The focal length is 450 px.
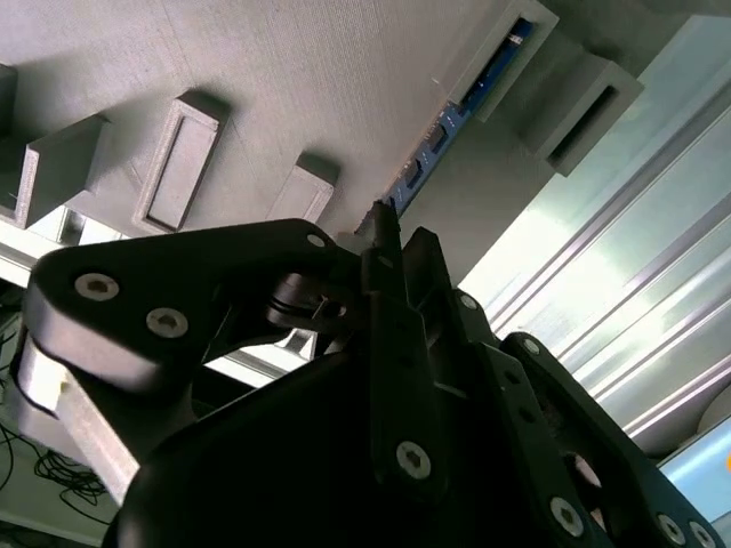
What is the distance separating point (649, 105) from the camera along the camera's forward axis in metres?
0.169

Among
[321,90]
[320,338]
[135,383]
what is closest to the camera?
[135,383]

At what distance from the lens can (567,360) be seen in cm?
23.9

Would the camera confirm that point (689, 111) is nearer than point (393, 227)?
No

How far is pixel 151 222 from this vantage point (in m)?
0.183

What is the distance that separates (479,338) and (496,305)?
0.116m

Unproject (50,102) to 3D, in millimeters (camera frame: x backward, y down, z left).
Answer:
(-170, -64, 119)

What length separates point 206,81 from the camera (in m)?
0.163

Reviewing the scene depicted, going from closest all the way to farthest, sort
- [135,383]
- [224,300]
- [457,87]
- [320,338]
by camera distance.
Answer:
[135,383] → [224,300] → [320,338] → [457,87]

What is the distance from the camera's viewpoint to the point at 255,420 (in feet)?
0.217

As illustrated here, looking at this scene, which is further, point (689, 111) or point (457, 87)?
point (689, 111)

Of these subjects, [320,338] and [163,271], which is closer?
[163,271]

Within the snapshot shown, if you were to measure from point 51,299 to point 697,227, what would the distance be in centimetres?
23.3

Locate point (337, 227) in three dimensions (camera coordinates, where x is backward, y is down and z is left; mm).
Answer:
(-194, -19, 11)

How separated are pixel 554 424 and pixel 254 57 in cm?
14.8

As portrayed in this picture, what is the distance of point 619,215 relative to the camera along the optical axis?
0.194 meters

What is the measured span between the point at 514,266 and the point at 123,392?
17.8 cm

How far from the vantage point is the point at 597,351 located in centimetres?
23.5

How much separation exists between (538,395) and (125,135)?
0.173m

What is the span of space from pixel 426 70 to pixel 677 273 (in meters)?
0.152

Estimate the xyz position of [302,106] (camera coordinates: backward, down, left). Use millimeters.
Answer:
(-167, -61, 23)

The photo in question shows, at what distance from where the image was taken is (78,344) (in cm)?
6.6

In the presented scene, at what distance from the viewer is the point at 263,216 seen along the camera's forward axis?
0.630 feet
